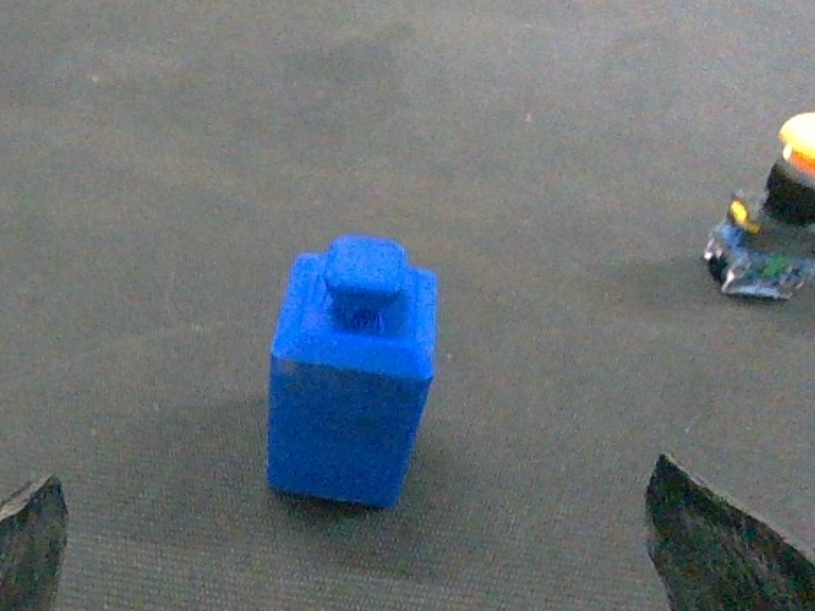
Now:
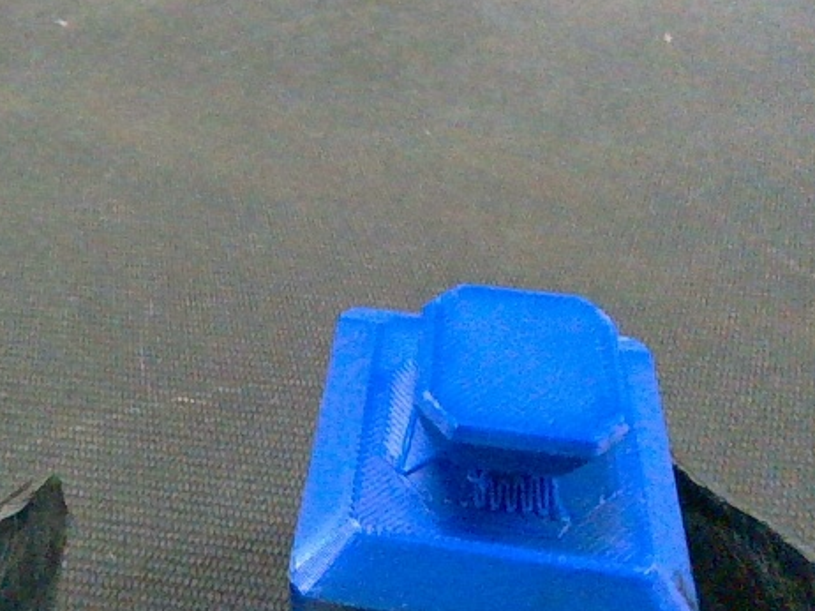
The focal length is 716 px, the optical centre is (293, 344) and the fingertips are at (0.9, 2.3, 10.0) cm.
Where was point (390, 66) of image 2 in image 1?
[336, 126]
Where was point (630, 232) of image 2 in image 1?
[482, 244]
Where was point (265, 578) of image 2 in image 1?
[247, 420]
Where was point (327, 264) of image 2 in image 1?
[289, 252]
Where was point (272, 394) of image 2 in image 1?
[251, 327]
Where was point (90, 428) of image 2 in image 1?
[137, 341]
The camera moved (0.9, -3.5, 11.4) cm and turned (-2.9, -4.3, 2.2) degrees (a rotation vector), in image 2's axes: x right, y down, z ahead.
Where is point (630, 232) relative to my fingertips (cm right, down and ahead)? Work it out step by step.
In image 1: (482, 244)
Lens distortion: small
Without the rotation = (482, 244) rotated by (2.9, 4.3, -2.2) degrees = (538, 196)
Disparity in x = 538 - 630 = -92 px
Pixels from centre = 538 - 293 = 245 px
Depth = (focal length × move right - pixels from centre × move ahead) / disparity = (716 × 0.9 - 245 × 11.4) / (-92) = (644.4 - 2793) / (-92) = -2148.6 / (-92) = 23.4 cm
Right of the camera = (x - centre x) × depth / focal length = (630 - 293) × 23.4 / 716 = 11.0 cm
Down from the camera = (y - centre y) × depth / focal length = (232 - 344) × 23.4 / 716 = -3.7 cm
From the fingertips = (right, down, depth) - fingertips = (11.0, -3.7, 23.4) - (0.9, 2.3, 10.0) = (10.1, -6.0, 13.4) cm
If I closed now, would that point be between the fingertips? no
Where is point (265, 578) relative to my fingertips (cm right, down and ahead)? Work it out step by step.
In image 1: (247, 420)
Lens distortion: small
Without the rotation = (247, 420) rotated by (2.9, 4.3, -2.2) degrees = (303, 384)
Disparity in y = 384 - 578 = -194 px
Pixels from centre = 384 - 344 = 40 px
Depth = (focal length × move down - pixels from centre × move ahead) / disparity = (716 × (-3.5) - 40 × 11.4) / (-194) = (-2506 - 456) / (-194) = -2962 / (-194) = 15.3 cm
Right of the camera = (x - centre x) × depth / focal length = (265 - 293) × 15.3 / 716 = -0.6 cm
Down from the camera = (y - centre y) × depth / focal length = (578 - 344) × 15.3 / 716 = 5.0 cm
From the fingertips = (right, down, depth) - fingertips = (-0.6, 5.0, 15.3) - (0.9, 2.3, 10.0) = (-1.5, 2.7, 5.3) cm
If I closed now, would that point be between the fingertips? no
